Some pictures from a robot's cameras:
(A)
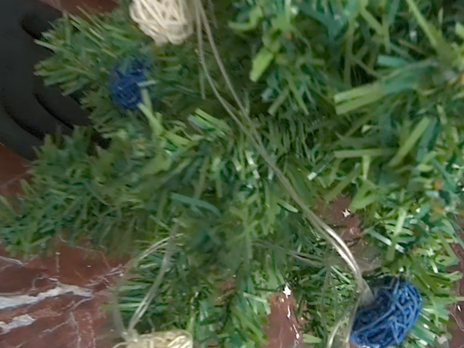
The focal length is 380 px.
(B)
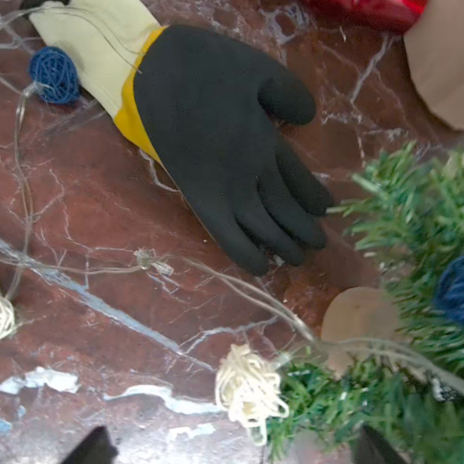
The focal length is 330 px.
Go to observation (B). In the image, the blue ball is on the left.
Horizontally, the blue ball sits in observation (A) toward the right.
